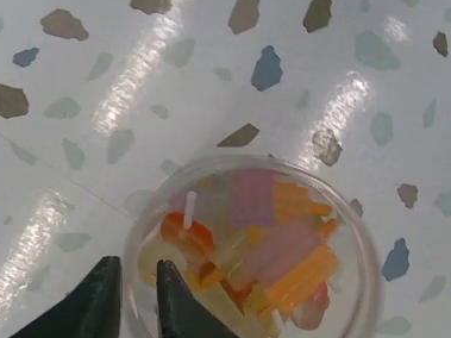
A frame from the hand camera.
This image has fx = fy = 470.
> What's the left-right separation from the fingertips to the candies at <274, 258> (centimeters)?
right by 5.1
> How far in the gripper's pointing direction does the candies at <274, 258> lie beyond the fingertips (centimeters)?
1.8
